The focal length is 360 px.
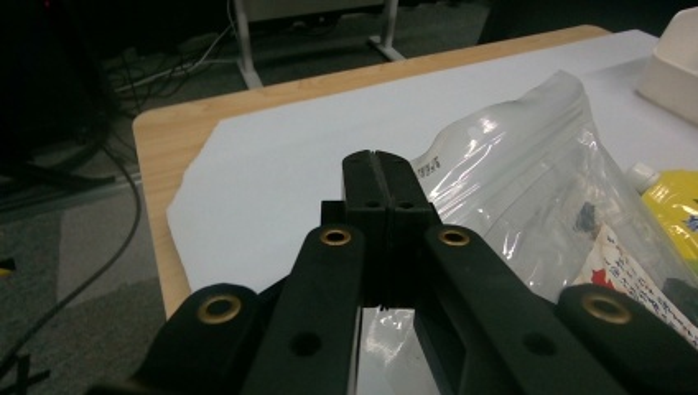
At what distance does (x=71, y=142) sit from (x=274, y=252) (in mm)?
1412

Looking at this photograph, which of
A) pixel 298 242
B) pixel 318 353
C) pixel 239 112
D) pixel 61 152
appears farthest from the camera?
pixel 61 152

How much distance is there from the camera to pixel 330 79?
0.46 metres

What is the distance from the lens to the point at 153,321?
0.90 meters

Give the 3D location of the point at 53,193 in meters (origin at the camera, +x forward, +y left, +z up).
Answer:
(1.115, 0.930, 0.015)

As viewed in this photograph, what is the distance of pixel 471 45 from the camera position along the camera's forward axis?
212.1 centimetres

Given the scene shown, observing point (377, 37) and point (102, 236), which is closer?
point (102, 236)

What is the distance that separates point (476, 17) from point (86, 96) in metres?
2.36

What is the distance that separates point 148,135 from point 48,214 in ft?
3.39

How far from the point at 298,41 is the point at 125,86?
0.91 meters

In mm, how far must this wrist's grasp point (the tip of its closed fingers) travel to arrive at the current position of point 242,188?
216

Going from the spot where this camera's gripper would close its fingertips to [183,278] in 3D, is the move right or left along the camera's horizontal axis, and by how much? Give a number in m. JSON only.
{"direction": "left", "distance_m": 0.123}

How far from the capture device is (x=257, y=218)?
0.920 feet

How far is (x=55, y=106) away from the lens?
114.8 cm

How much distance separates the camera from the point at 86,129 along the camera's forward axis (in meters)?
1.25

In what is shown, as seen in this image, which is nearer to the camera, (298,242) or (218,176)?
(298,242)

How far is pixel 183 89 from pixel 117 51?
47.4cm

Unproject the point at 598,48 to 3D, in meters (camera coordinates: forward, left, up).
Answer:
(0.554, -0.390, 0.234)

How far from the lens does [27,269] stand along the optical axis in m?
0.97

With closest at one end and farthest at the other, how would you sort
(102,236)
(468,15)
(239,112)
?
1. (239,112)
2. (102,236)
3. (468,15)

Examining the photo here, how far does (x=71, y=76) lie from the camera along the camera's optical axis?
3.694ft

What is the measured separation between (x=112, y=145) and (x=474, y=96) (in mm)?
1381

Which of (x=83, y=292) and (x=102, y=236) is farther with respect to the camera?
(x=102, y=236)

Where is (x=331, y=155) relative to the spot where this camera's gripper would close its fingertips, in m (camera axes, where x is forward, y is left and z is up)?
(0.230, 0.021, 0.035)

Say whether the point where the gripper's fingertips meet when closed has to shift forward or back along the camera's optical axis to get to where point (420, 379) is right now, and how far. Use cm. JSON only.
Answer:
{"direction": "forward", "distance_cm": 8.9}

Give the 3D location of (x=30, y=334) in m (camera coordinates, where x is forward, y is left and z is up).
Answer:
(0.855, 0.767, -0.330)

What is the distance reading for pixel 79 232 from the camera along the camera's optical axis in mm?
1063
